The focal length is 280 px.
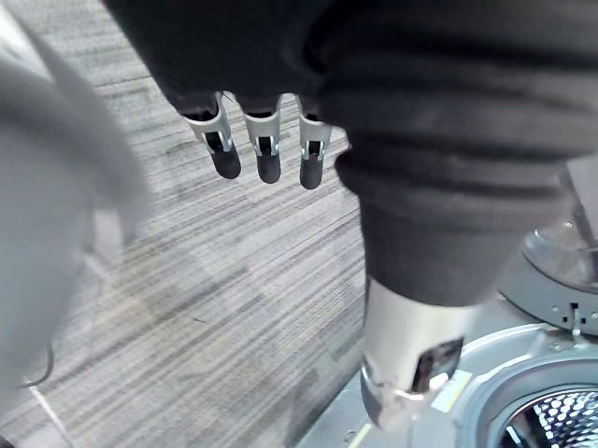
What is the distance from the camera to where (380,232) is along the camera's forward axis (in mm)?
69

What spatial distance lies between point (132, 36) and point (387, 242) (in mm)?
79

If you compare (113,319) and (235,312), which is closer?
(113,319)

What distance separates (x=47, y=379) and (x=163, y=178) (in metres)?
0.382

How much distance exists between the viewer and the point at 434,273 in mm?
68

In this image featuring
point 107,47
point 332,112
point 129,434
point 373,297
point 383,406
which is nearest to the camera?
point 332,112

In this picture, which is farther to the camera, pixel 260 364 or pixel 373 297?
pixel 260 364

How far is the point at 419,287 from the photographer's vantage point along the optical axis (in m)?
0.072

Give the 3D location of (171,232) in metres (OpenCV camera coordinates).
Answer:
(-0.264, -0.003, 0.562)

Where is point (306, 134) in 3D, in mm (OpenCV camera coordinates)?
(1, -63, 179)

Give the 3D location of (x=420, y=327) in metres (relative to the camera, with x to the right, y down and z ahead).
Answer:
(0.033, 0.026, 0.079)

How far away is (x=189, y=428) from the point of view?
1.681ft

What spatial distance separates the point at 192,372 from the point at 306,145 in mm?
511

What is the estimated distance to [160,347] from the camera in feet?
1.688

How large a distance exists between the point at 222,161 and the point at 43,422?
1.806 ft

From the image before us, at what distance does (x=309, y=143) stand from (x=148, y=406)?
54.3 centimetres

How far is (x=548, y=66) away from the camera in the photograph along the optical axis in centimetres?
5.0

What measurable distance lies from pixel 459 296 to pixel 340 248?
67.0 centimetres

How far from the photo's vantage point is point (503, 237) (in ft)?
0.199

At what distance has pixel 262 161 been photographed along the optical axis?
0.578 ft

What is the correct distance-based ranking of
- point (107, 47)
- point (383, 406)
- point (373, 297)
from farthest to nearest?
point (107, 47) > point (383, 406) > point (373, 297)

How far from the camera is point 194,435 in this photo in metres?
0.514

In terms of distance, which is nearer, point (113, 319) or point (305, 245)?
point (113, 319)
